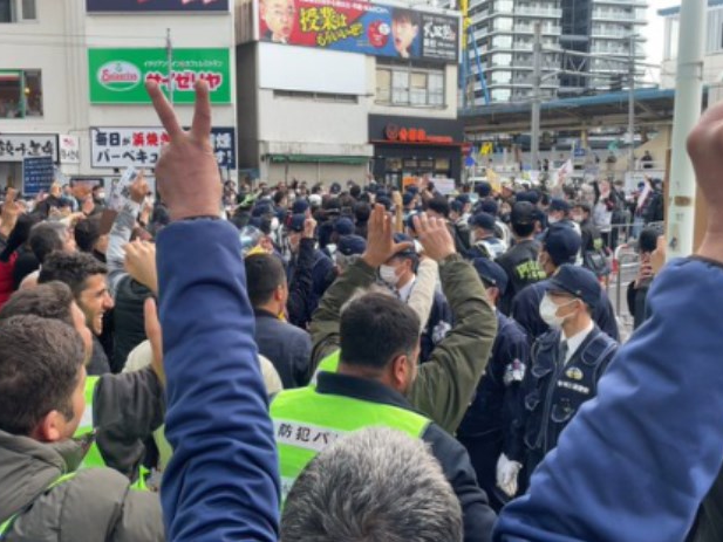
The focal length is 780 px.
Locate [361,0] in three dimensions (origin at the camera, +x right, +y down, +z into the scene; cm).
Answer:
(0, -1283, 3681)

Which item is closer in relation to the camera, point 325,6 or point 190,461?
point 190,461

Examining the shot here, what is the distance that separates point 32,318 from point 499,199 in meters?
16.6

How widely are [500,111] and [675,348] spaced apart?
52.5 metres

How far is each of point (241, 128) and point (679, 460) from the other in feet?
116

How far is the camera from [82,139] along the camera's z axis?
31.0 metres

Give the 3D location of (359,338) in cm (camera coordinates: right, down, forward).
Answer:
(-1, 25, 282)

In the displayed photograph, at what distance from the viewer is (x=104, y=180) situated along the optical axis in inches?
1068

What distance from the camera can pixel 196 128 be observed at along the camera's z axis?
1416 millimetres

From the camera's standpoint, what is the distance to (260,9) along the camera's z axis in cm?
3354

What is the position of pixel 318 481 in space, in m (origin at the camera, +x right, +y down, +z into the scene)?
(-0.07, 0.35, 1.30)

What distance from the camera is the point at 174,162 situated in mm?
1424

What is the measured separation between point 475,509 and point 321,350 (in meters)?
1.71

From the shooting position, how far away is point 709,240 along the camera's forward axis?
37.6 inches

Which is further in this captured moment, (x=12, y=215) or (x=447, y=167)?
(x=447, y=167)

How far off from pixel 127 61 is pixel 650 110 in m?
32.3

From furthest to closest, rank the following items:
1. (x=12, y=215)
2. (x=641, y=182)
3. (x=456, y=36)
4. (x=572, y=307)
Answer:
(x=456, y=36), (x=641, y=182), (x=12, y=215), (x=572, y=307)

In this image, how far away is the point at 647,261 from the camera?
7.12 m

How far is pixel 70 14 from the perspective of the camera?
30.9 metres

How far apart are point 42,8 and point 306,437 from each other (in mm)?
32802

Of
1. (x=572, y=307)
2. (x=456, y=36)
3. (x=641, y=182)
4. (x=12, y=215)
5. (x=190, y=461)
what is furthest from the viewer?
(x=456, y=36)

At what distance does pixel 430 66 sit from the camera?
3987 cm

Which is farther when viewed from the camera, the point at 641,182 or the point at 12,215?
the point at 641,182
